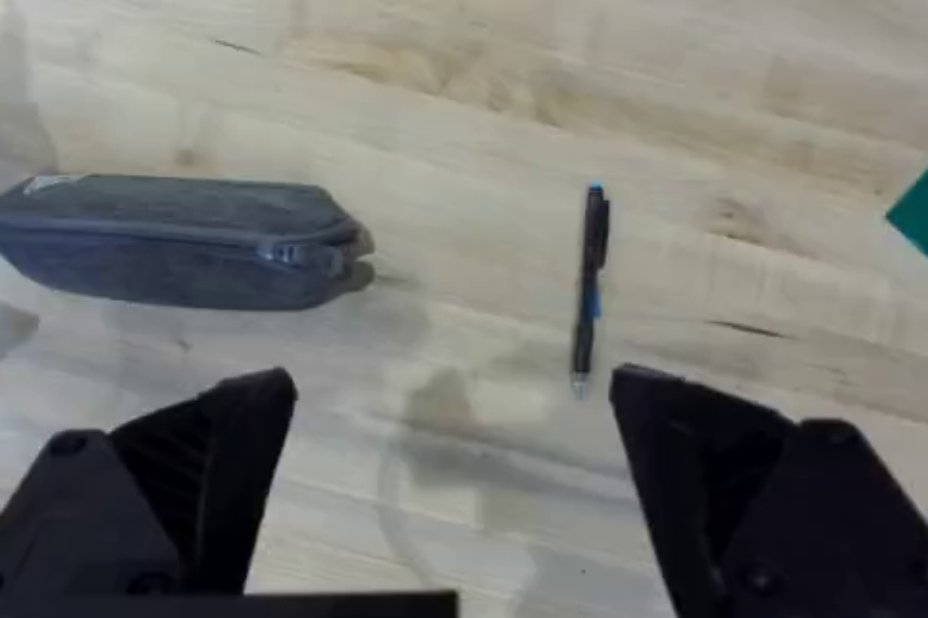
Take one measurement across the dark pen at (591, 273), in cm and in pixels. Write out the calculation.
True span ≈ 14.4 cm
Endpoints: (580, 397), (600, 186)
Span in pixels = √((600 − 580)² + (397 − 186)²) = 212 px
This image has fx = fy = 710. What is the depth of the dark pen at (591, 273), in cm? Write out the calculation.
Distance = focal length × true span / span in pixels = 710 × 14.4 / 212 = 48.2 cm
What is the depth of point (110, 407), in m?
0.483
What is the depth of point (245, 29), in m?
0.491
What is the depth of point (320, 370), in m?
0.483
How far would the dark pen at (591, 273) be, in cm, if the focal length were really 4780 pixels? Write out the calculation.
Distance = focal length × true span / span in pixels = 4780 × 14.4 / 212 = 324.7 cm
